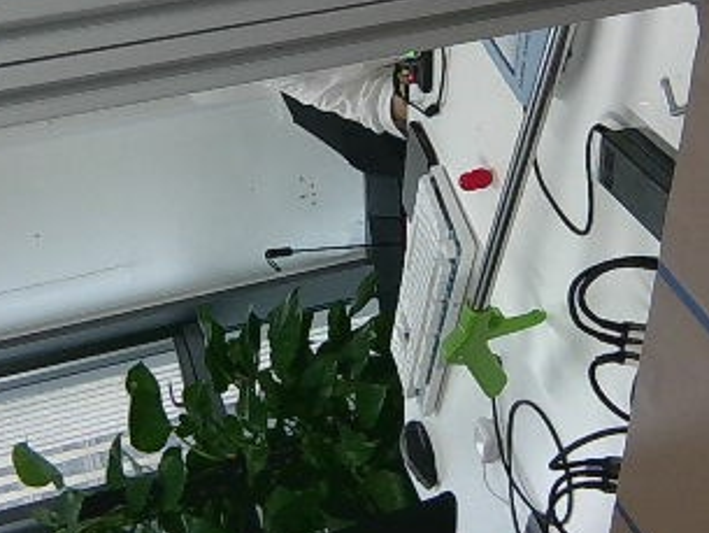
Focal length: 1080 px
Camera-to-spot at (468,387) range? 56.1 inches
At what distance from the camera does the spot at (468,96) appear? 46.5 inches
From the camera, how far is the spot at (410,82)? 51.9 inches
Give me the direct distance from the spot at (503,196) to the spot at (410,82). 16.3 inches
